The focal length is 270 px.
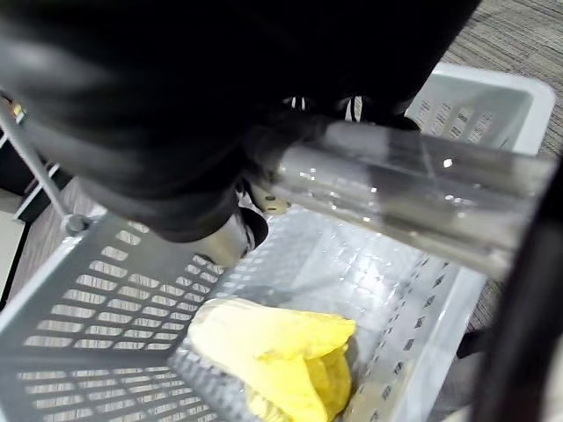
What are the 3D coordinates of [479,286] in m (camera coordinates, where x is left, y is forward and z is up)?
(-0.095, 0.123, -0.030)

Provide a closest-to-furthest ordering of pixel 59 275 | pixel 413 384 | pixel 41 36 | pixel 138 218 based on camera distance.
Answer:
pixel 41 36 < pixel 138 218 < pixel 413 384 < pixel 59 275

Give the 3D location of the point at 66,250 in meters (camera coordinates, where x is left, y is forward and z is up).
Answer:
(0.174, 0.222, -0.024)

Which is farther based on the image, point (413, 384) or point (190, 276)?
point (190, 276)

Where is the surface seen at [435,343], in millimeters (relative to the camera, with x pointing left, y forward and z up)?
(-74, 122, -56)

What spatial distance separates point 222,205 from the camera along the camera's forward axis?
79 millimetres

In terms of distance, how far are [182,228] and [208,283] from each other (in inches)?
11.06

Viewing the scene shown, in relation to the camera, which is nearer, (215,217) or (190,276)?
(215,217)

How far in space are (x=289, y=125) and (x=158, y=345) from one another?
1.061 feet

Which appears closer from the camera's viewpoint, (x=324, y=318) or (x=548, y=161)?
(x=548, y=161)

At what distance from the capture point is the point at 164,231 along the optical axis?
7.7 cm

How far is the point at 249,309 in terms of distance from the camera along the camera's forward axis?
10.43 inches

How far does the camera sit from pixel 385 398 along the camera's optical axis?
0.150 m

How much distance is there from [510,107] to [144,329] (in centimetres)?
40.1

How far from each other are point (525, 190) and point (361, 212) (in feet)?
0.091

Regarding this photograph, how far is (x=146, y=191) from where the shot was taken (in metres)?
0.062

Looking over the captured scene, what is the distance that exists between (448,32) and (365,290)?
11.08 inches

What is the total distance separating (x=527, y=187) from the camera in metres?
0.046

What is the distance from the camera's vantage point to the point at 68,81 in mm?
44

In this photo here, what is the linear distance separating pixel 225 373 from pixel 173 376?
0.062 m

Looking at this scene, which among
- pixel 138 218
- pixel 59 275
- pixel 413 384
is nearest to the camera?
pixel 138 218

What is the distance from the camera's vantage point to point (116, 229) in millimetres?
242

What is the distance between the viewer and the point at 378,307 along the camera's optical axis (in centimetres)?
28.8
